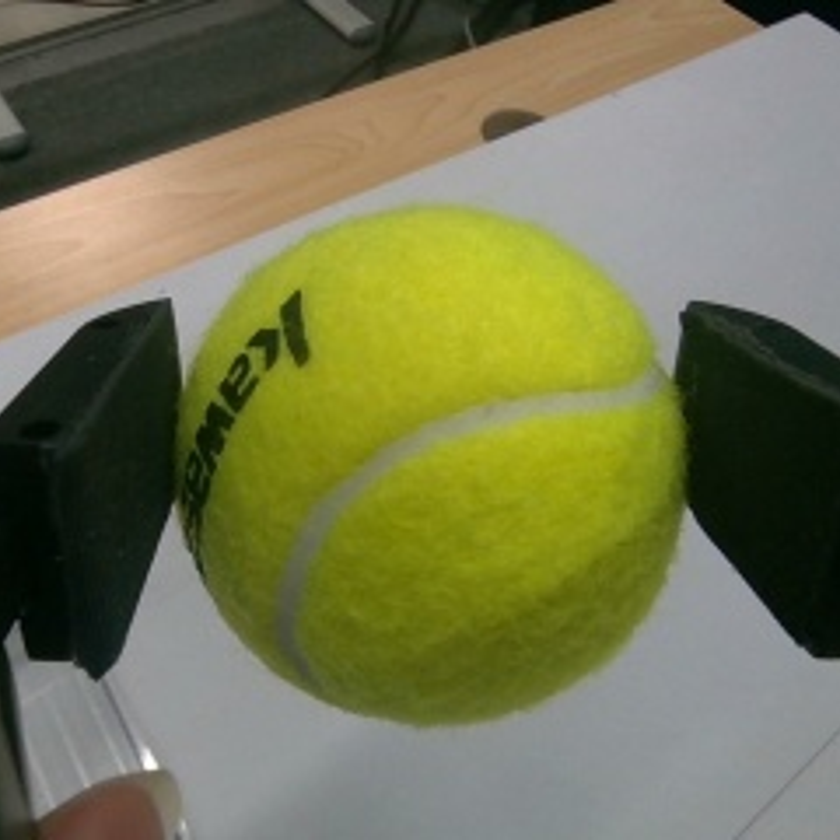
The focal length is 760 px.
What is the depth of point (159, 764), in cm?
22.7
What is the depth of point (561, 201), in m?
0.393
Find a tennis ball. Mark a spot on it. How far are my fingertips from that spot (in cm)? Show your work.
Where the fingertips would meet: at (411, 387), depth ~ 10.8 cm
Tennis ball: at (432, 421), depth ~ 6.7 cm
Ahead = object depth - fingertip depth = 6.7 - 10.8 = -4.1 cm
Right of the fingertips ~ 0.0 cm
Down from the fingertips ~ 0.5 cm
Straight-line distance = sqrt(ahead**2 + right**2 + down**2) = sqrt((-4.1)**2 + 0.0**2 + 0.5**2) = 4.1 cm
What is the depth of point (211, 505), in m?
0.078
